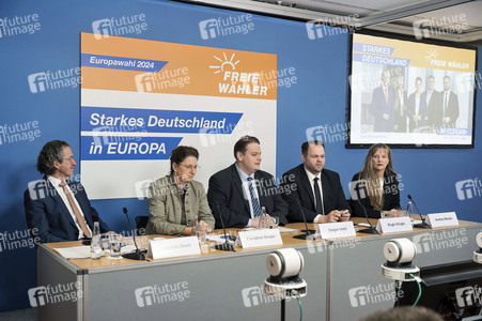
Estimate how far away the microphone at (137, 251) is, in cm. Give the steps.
Edge pixels: (125, 207), (125, 258)
Actual size across the view ≈ 25.0 cm
Size in pixels = 258 − 207 = 51 px
Focal length ≈ 500 px
Depth = focal length × actual size ÷ size in pixels = 500 × 25.0 ÷ 51 = 245.1 cm
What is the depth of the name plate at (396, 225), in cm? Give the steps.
Edge pixels: (376, 226), (412, 223)
Actual size across the view ≈ 24.1 cm
Size in pixels = √((412 − 376)² + (226 − 223)²) = 36 px
Depth = focal length × actual size ÷ size in pixels = 500 × 24.1 ÷ 36 = 334.7 cm
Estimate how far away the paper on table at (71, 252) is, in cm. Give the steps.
Edge pixels: (54, 250), (90, 247)
Actual size across the view ≈ 18.6 cm
Size in pixels = √((90 − 54)² + (250 − 247)²) = 36 px
Depth = focal length × actual size ÷ size in pixels = 500 × 18.6 ÷ 36 = 258.3 cm
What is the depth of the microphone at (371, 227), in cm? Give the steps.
Edge pixels: (357, 200), (376, 234)
Actual size across the view ≈ 25.4 cm
Size in pixels = √((376 − 357)² + (234 − 200)²) = 39 px
Depth = focal length × actual size ÷ size in pixels = 500 × 25.4 ÷ 39 = 325.6 cm
